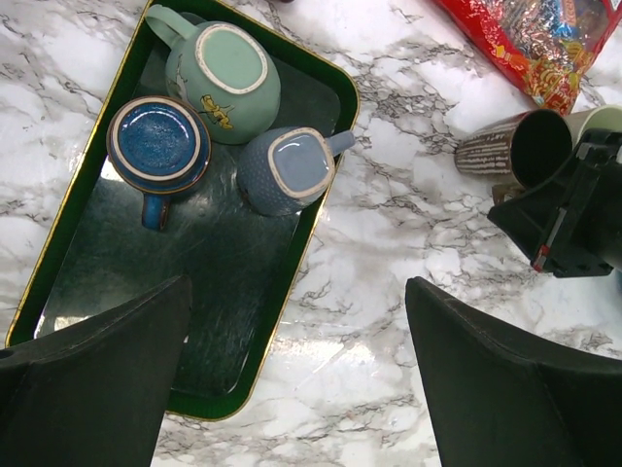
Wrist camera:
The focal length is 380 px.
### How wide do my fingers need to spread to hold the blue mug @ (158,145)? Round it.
0.06 m

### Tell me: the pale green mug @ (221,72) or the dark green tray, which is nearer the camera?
the pale green mug

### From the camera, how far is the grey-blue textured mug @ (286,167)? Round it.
0.25 m

